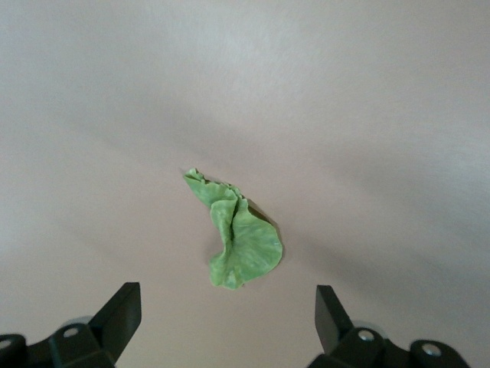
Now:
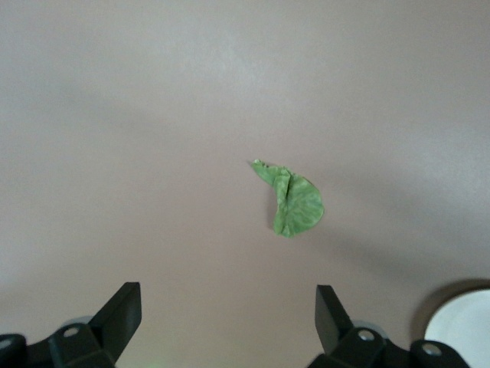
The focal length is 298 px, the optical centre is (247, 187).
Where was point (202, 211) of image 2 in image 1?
[124, 233]
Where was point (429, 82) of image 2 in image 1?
[470, 63]
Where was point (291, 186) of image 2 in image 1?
[236, 216]
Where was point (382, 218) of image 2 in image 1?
[371, 276]
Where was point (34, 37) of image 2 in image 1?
out of view
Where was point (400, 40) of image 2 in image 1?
out of view
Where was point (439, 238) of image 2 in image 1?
[460, 317]
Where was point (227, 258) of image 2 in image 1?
[155, 298]
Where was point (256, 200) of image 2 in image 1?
[192, 227]
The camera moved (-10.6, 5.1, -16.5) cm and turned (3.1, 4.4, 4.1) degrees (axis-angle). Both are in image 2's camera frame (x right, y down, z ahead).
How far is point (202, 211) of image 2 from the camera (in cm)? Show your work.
In image 1: (124, 233)
Lens distortion: small
With the camera's turn undone = (124, 233) rotated by (-3.1, -4.4, -4.1) degrees = (99, 262)
Parallax in x = 99 - 202 = -103 px
Pixels from centre = 99 - 247 = -148 px
Depth = (focal length × move right - pixels from centre × move ahead) / parallax = (298 × (-10.6) - (-148) × (-16.5)) / (-103) = (-3158.8 - 2442) / (-103) = -5600.8 / (-103) = 54.4 cm
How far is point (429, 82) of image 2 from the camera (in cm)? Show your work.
In image 1: (470, 63)
Lens distortion: small
With the camera's turn undone = (470, 63) rotated by (-3.1, -4.4, -4.1) degrees = (424, 74)
Parallax in y = 74 - 82 = -8 px, too small to triangulate
Depth ≈ 43.2 cm
